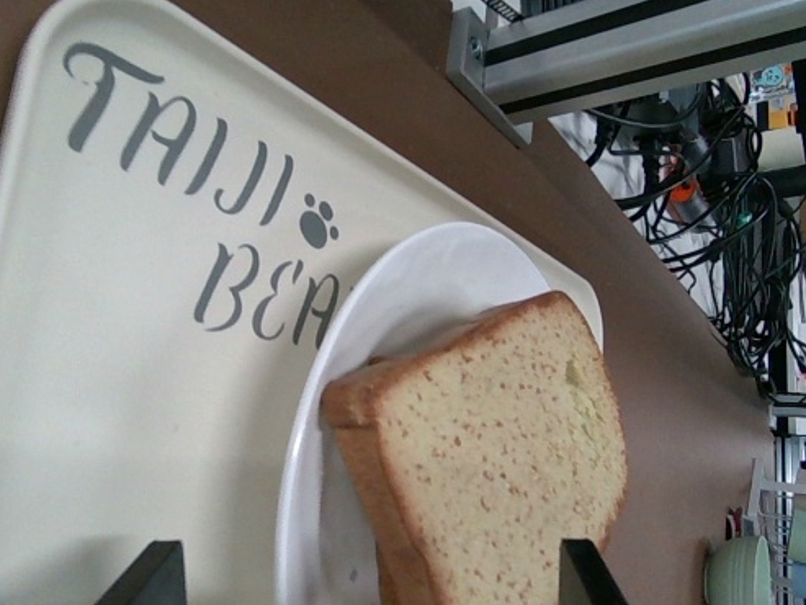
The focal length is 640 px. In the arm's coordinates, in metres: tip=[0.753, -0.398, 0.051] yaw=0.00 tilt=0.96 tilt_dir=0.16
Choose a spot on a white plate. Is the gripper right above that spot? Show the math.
White plate: pixel (453, 272)
Going straight down, the gripper lands at: (293, 533)
Gap right in the picture ~ 0.098 m
Gap up in the picture ~ 0.084 m
Picture right, in the arm's axes = (cos(yaw), sin(yaw)) = (cos(0.00), sin(0.00)) = (1.000, 0.000)
Picture up, in the arm's axes = (-sin(yaw), cos(yaw)) = (0.000, 1.000)
Move = gap right * picture right + gap up * picture up = 0.098 * (1.000, 0.000) + 0.084 * (0.000, 1.000) = (0.098, 0.084) m
Goal = tip + move = (0.753, -0.398) + (0.098, 0.084) = (0.851, -0.314) m
Distance to move = sqrt(0.098**2 + 0.084**2) = 0.129 m
Lined up (within 0.02 m)? 0.129 >= 0.02, so no
